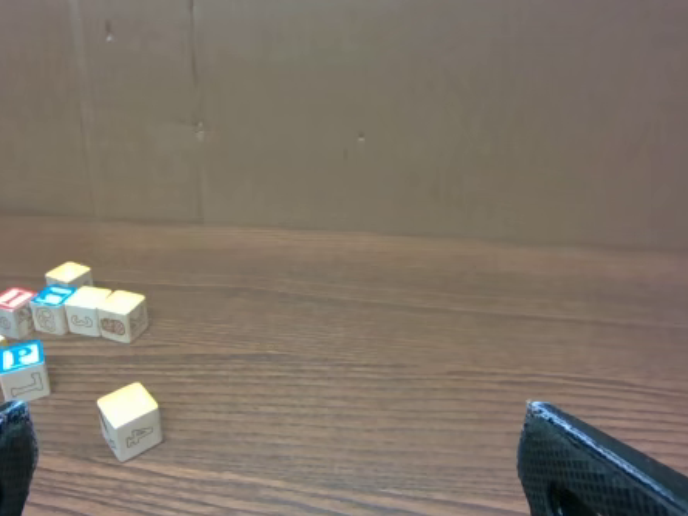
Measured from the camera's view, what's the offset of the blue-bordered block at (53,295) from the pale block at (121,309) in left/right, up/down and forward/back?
left: 2.5 inches, then up: 0.4 inches, then forward: 0.7 inches
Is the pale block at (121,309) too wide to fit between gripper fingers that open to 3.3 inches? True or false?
false
